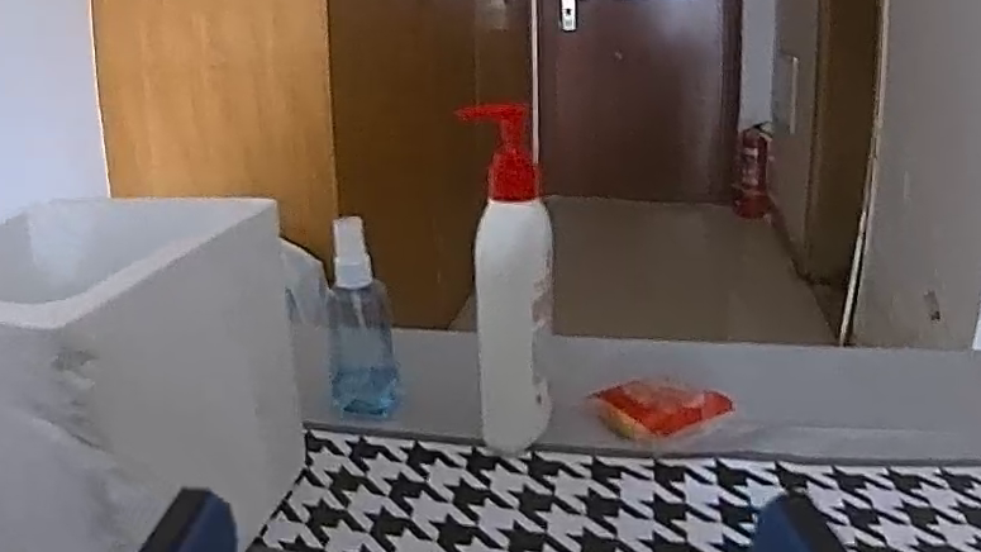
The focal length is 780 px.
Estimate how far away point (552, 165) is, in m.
3.993
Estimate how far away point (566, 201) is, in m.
3.939
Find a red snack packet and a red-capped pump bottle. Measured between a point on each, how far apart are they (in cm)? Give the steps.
Red snack packet: pixel (663, 412), depth ≈ 45.3 cm
Red-capped pump bottle: pixel (514, 304), depth ≈ 42.5 cm
Gap in the image plane ≈ 11.1 cm
Depth gap = 45.3 - 42.5 = 2.8 cm
Total distance = √(gap in the image plane² + depth gap²) = √(11.1² + 2.8²) = 11.4 cm
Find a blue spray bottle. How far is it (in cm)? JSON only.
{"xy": [362, 336], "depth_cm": 48.7}
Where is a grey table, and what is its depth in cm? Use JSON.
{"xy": [872, 393], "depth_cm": 50.0}
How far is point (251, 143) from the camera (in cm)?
155.0
